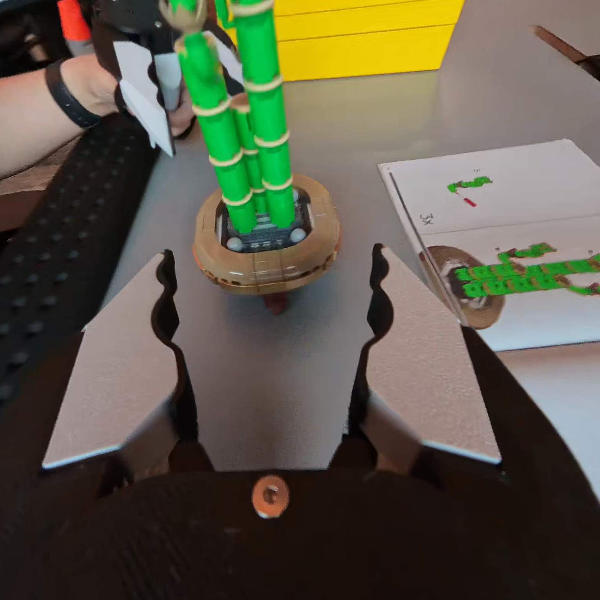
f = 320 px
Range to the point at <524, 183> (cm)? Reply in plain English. In camera coordinates, the point at <524, 183> has a depth of 28.3 cm.
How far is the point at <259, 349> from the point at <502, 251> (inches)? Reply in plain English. The point at <259, 349> and the point at <502, 251> sit about 7.4 in from each other.
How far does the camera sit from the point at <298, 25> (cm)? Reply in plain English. In camera coordinates, the point at <298, 25> has a depth of 35.6 cm.
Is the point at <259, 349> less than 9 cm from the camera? no
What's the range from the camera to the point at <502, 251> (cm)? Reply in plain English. The distance between the lens and the point at <502, 251> is 24.1 cm.
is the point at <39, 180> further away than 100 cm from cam yes
